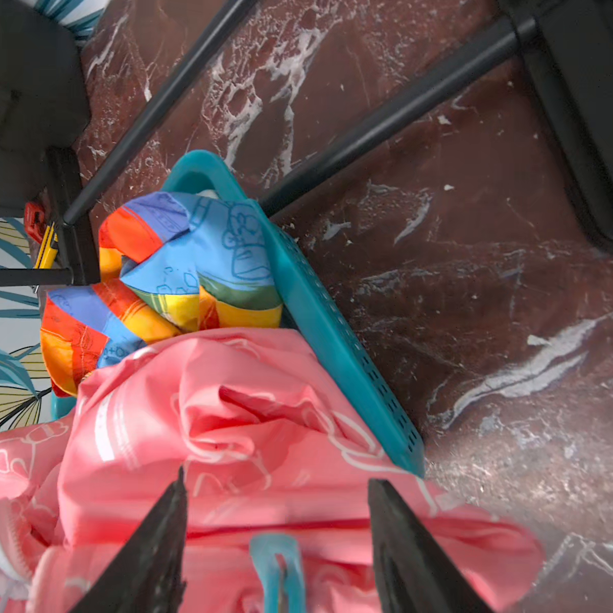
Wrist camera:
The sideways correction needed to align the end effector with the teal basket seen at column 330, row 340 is 2.6 cm right.
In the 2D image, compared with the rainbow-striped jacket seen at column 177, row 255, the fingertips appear lower.
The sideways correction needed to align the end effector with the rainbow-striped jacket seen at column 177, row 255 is 5.4 cm left.
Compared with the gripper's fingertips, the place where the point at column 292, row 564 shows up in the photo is lower.
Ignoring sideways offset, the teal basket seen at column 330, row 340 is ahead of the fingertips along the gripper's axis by 8.4 cm.
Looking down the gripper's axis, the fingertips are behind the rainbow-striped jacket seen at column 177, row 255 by 11.0 cm.
